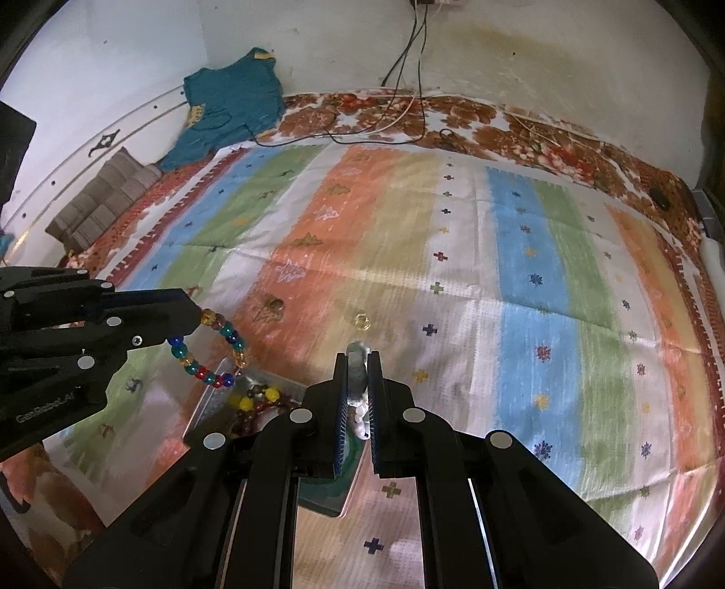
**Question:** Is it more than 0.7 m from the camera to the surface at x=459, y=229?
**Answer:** No

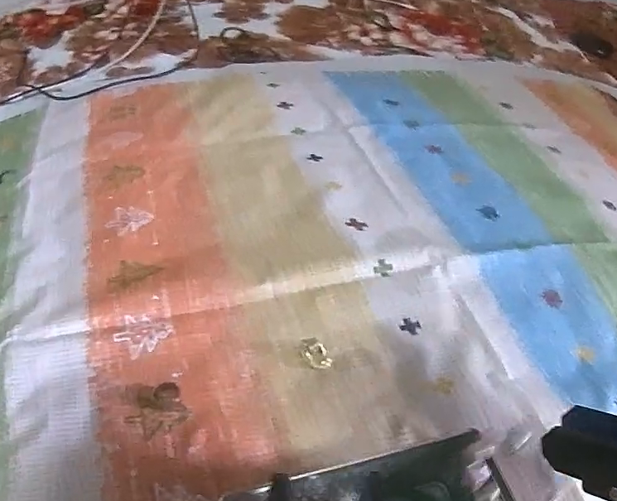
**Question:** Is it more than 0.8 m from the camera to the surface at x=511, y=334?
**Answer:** No

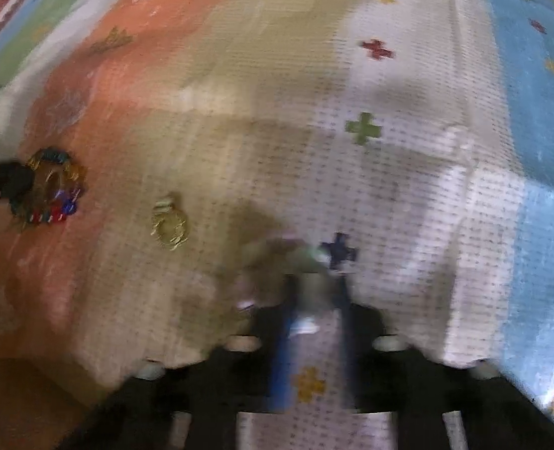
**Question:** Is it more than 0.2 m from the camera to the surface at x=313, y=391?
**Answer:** No

